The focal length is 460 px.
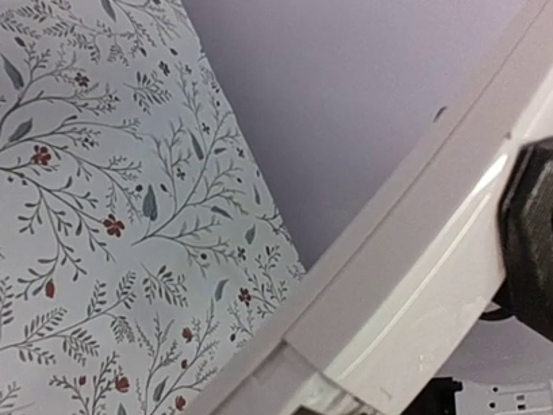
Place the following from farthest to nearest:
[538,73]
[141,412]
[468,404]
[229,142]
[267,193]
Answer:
1. [267,193]
2. [229,142]
3. [468,404]
4. [141,412]
5. [538,73]

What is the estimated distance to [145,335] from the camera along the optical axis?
0.318m

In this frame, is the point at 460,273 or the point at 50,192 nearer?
the point at 460,273

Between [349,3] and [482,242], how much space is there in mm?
520

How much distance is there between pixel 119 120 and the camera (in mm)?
374

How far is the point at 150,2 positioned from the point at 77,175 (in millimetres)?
272

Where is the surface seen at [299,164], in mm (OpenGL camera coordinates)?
(30, 56, -601)

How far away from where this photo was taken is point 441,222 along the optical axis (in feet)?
0.229

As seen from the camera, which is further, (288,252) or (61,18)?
(288,252)

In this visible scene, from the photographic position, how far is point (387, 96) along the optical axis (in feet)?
1.781

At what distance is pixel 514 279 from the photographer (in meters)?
0.101

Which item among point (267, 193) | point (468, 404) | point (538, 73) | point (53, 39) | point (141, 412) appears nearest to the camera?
point (538, 73)

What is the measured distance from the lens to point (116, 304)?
1.001 ft

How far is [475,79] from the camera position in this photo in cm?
8.0

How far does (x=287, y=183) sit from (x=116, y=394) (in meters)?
0.389

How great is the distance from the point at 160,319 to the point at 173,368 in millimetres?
39

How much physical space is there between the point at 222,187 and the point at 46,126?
0.213 metres

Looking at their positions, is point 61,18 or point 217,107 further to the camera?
point 217,107

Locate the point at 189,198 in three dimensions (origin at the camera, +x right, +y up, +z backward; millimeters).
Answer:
(-81, 9, -425)

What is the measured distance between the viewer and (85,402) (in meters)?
0.252

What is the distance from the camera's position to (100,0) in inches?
15.84

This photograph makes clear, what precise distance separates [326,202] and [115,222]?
32.6 cm

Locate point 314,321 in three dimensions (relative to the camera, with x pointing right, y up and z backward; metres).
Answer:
(0.006, -0.018, -0.070)
